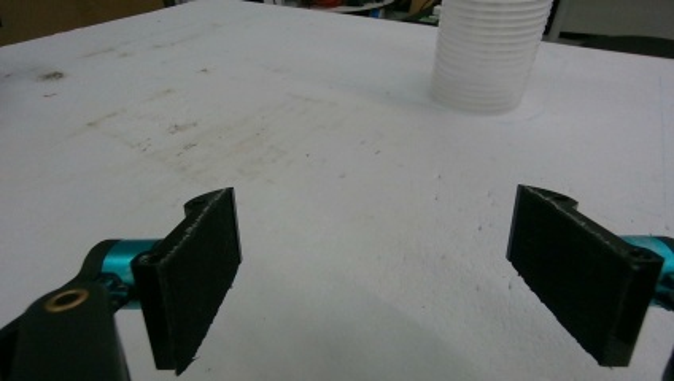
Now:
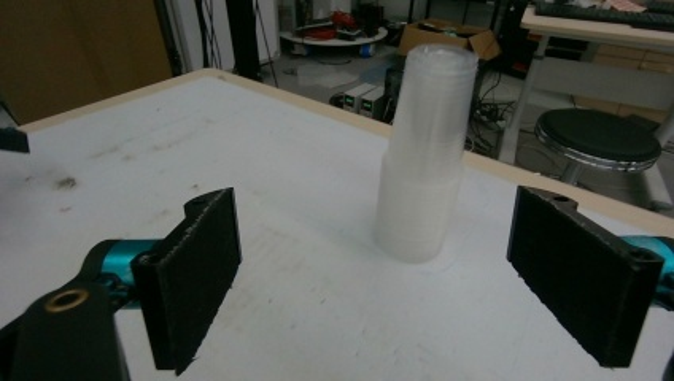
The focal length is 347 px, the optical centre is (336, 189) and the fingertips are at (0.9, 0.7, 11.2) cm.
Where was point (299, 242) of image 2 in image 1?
[337, 104]
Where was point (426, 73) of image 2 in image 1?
out of view
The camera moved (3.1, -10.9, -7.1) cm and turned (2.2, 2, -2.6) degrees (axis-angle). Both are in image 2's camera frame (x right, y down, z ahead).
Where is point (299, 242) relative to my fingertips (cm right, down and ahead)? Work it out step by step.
In image 1: (337, 104)
Lens distortion: small
Corrected for the turn = (337, 104) rotated by (-2.2, -2, 2.6) degrees = (328, 118)
Parallax in y = 118 − 242 = -124 px
Pixels from centre = 118 − 189 = -71 px
Depth = (focal length × move down − pixels from centre × move ahead) ÷ parallax = (347 × (-10.9) − (-71) × (-7.1)) ÷ (-124) = (-3782.3 − 504.1) ÷ (-124) = -4286.4 ÷ (-124) = 34.6 cm
Right of the camera = (x − centre x) × depth ÷ focal length = (299 − 336) × 34.6 ÷ 347 = -3.7 cm
Down from the camera = (y − centre y) × depth ÷ focal length = (242 − 189) × 34.6 ÷ 347 = 5.3 cm
From the fingertips = (right, down, depth) − fingertips = (-3.7, 5.3, 34.6) − (0.9, 0.7, 11.2) = (-4.6, 4.6, 23.4) cm
Is that point where the fingertips would close? no
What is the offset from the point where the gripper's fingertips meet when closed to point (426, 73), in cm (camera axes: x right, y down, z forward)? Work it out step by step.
In image 1: out of view, so can't triangulate
Depth by eye ≈ 23.6 cm
Right of the camera = (x − centre x) × depth ÷ focal length = (426 − 336) × 23.6 ÷ 347 = 6.1 cm
Down from the camera = (y − centre y) × depth ÷ focal length = (73 − 189) × 23.6 ÷ 347 = -7.9 cm
From the fingertips = (right, down, depth) − fingertips = (6.1, -7.9, 23.6) − (0.9, 0.7, 11.2) = (5.2, -8.6, 12.4) cm
Is that point where the fingertips would close? no
